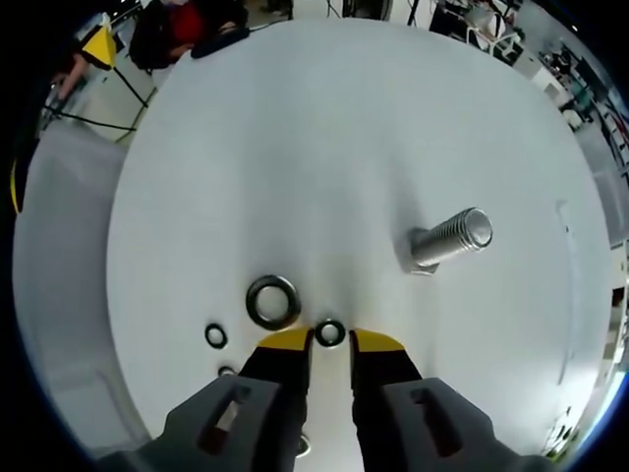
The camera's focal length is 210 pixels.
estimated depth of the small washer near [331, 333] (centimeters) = 12.5
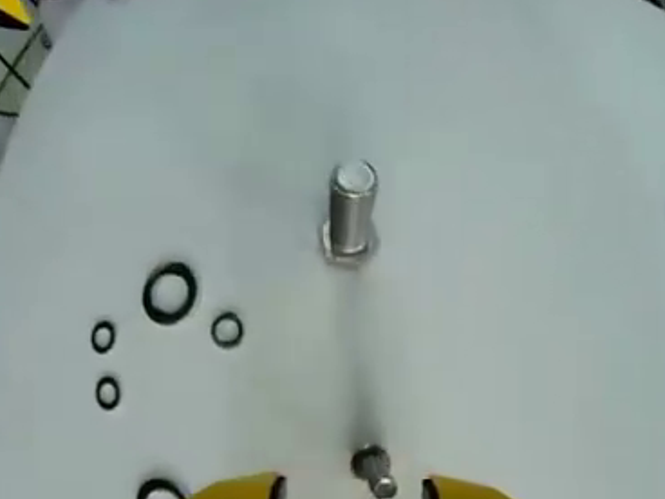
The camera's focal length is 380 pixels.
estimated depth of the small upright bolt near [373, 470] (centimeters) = 15.9
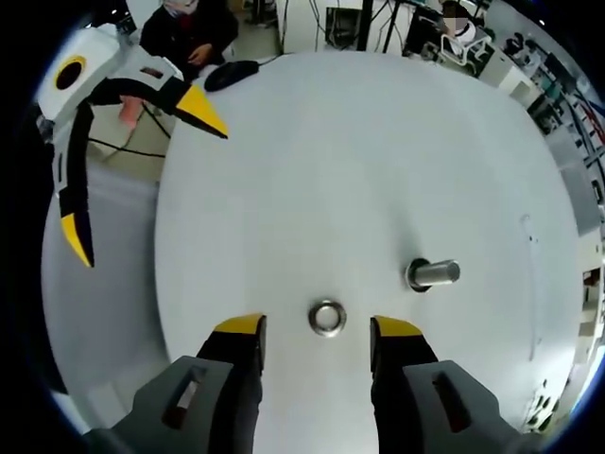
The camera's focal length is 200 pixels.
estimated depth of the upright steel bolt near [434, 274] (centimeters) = 14.0
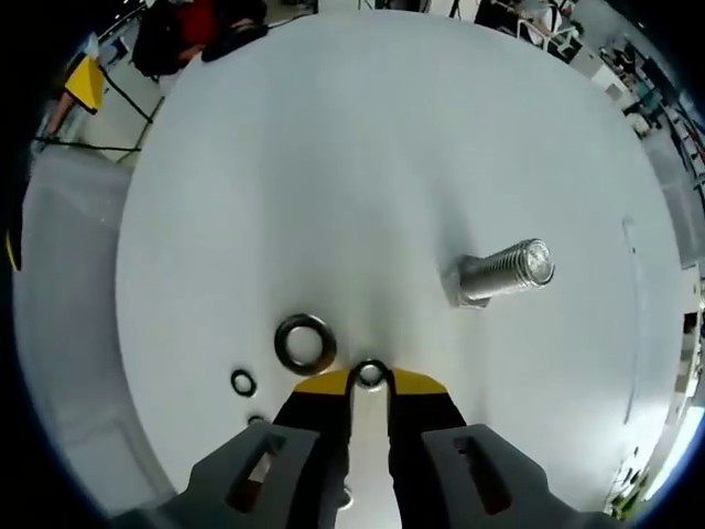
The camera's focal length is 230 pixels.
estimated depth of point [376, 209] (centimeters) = 14.1
